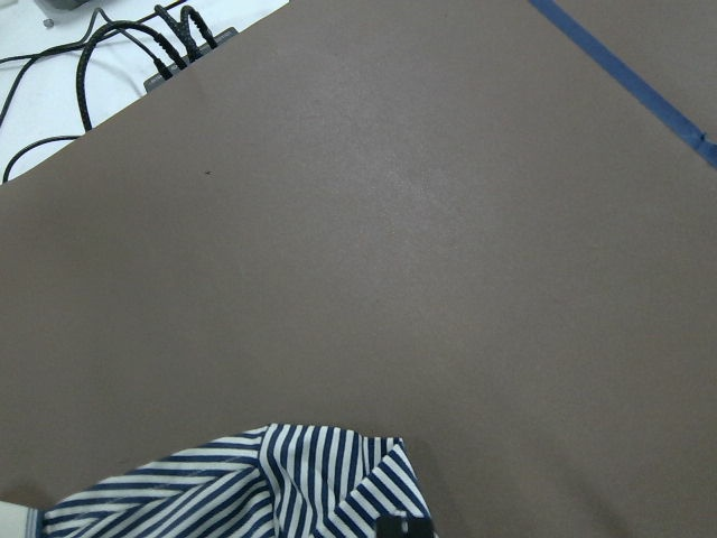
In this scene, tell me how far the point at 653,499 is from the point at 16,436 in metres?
0.30

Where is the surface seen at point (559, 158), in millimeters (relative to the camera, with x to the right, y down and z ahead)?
(103, -56, 267)

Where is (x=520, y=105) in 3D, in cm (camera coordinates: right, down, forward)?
(8.7, -8.8, 28.2)

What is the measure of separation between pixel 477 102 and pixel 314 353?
16.3 cm

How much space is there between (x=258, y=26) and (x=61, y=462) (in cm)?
27.6

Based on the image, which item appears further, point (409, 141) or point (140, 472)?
point (409, 141)

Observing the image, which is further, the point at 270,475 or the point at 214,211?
the point at 214,211

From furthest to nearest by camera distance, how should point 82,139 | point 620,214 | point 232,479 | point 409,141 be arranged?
1. point 82,139
2. point 409,141
3. point 620,214
4. point 232,479

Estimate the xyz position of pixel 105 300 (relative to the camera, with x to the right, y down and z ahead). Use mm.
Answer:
(-139, 18, 284)

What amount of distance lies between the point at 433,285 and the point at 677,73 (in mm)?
173

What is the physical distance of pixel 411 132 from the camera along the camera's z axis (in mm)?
288

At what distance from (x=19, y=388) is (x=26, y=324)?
0.04m

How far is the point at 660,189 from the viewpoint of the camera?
0.25 m

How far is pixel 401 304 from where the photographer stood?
255mm

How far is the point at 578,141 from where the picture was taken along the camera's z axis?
0.881 feet

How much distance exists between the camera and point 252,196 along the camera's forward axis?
0.954ft

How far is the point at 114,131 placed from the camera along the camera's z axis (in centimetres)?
32.4

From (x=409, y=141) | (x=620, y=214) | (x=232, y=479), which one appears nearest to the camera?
(x=232, y=479)

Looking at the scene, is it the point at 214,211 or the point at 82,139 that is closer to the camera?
the point at 214,211

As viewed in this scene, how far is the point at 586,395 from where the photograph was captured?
226 millimetres

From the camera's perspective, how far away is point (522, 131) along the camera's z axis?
0.906ft

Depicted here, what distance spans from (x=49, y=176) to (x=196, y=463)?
8.03 inches

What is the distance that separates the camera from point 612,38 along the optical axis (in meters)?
0.29
